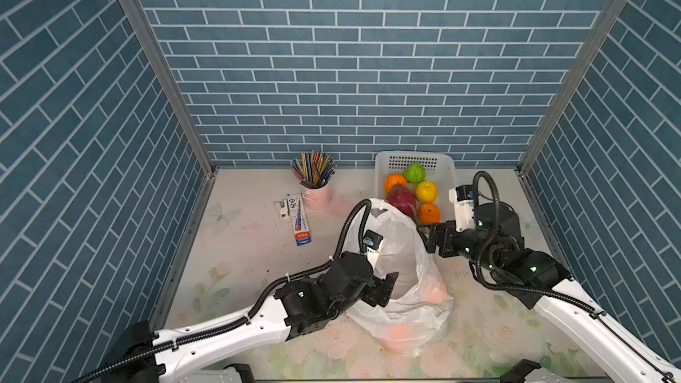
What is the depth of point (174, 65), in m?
0.958
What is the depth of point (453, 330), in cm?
85.8
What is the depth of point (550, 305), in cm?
48.5
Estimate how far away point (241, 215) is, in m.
1.098
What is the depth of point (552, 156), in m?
1.112
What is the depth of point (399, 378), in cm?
78.7
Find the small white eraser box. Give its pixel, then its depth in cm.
(282, 210), 108.0 cm
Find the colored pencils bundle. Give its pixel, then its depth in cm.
(313, 169), 105.5 cm
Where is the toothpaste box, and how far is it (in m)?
(298, 215), 1.079 m
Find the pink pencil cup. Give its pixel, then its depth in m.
(318, 199), 1.050 m
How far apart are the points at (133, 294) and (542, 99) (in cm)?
130.7
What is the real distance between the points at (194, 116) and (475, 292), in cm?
104.0
